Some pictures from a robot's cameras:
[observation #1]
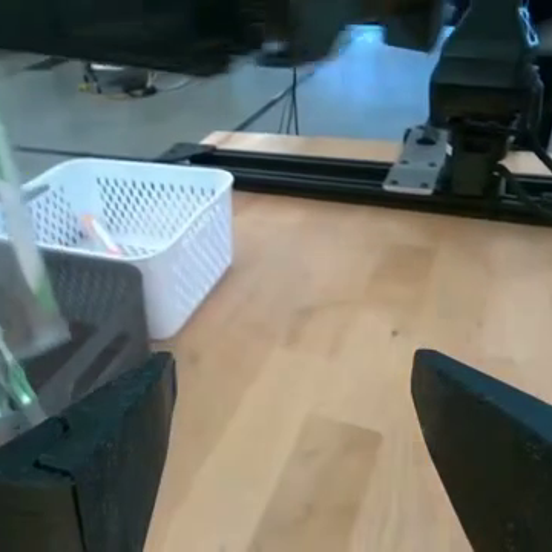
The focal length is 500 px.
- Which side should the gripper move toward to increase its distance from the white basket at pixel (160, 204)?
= right
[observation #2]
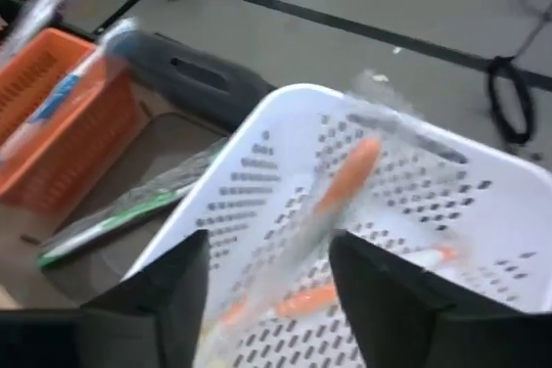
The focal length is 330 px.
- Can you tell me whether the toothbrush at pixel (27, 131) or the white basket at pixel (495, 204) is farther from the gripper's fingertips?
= toothbrush
